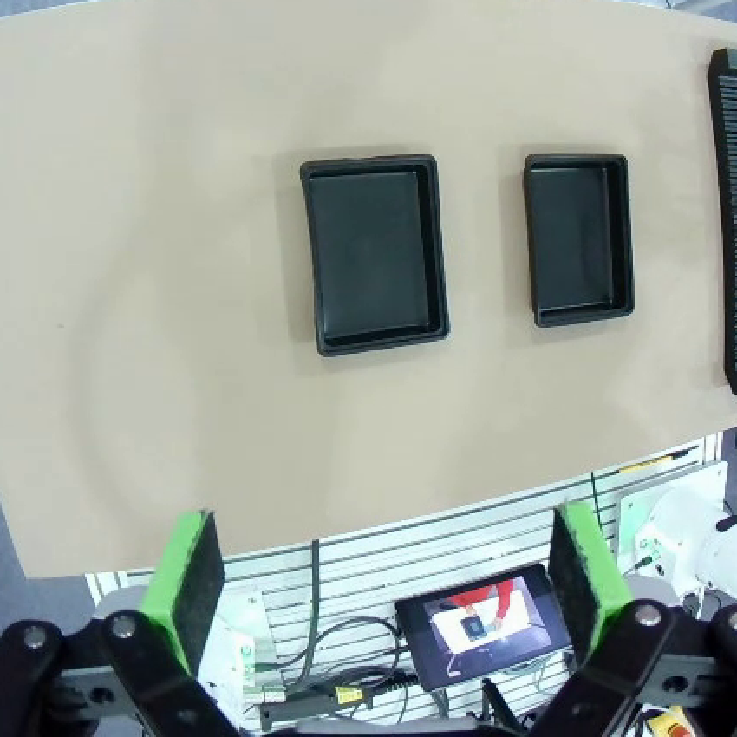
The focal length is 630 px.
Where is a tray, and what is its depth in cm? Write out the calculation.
Location: (371, 207)
Edge pixels: (367, 159), (385, 348)
Size in the image = √((385 - 367)² + (348 - 159)²) = 190 px
True size ≈ 18.9 cm
Distance from the camera = focal length · true size / size in the image = 630 · 18.9 / 190 = 62.7 cm
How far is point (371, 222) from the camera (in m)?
0.632
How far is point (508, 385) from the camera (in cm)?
70.8
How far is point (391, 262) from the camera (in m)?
0.645
